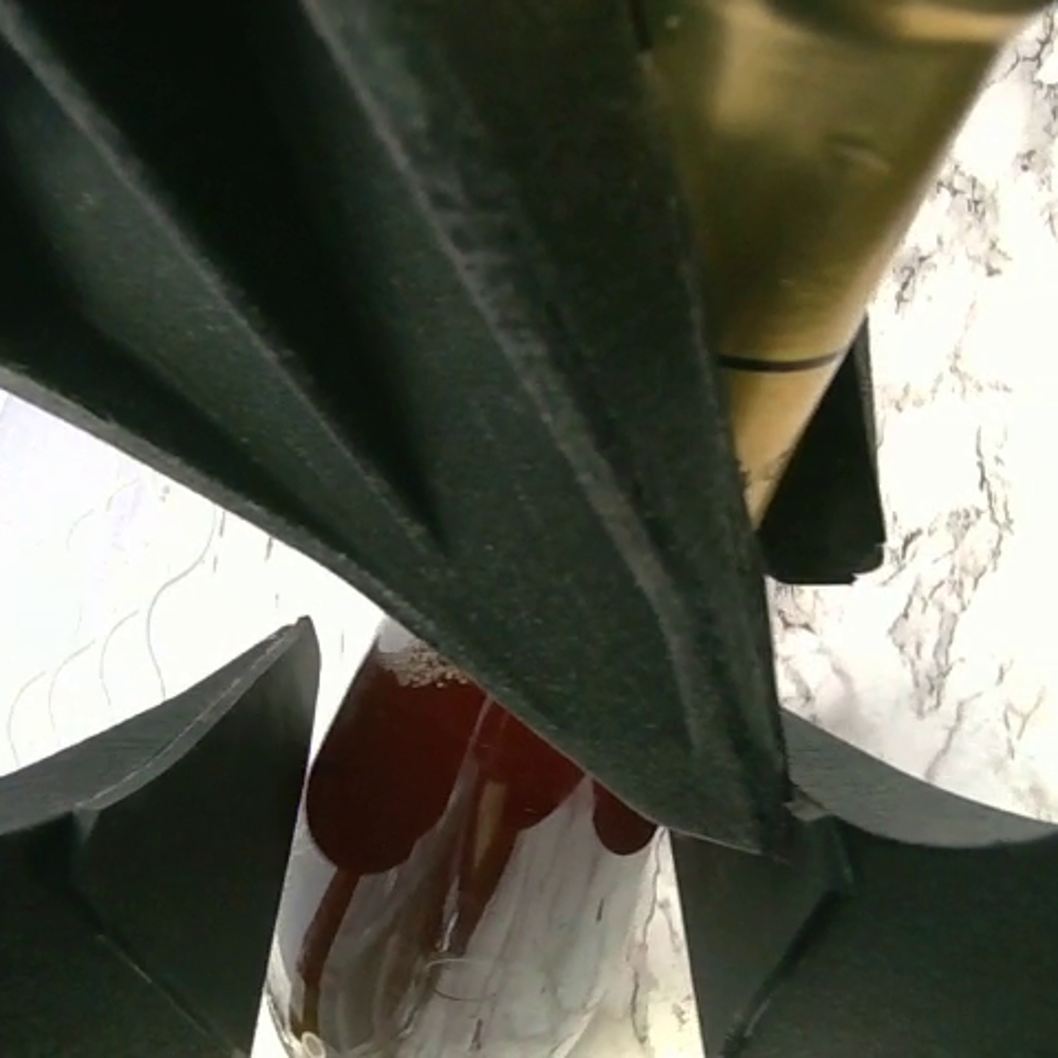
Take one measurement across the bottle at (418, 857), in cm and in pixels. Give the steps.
True span ≈ 5.3 cm
Edge pixels: (298, 829), (633, 907)
Span in the image = √((633 - 298)² + (907 - 829)²) = 344 px
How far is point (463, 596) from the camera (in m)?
0.07
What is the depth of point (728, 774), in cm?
7.2
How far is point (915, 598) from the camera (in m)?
0.25
